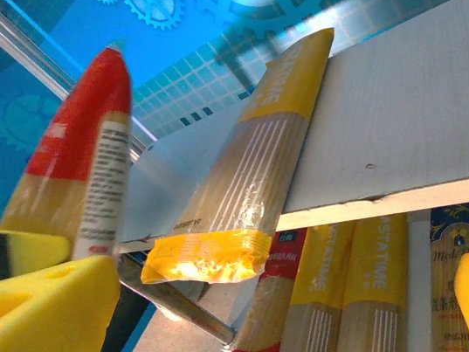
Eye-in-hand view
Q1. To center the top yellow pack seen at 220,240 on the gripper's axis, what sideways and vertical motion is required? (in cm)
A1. left by 3.5 cm and down by 5.7 cm

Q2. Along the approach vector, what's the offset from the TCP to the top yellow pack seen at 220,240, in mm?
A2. 76 mm

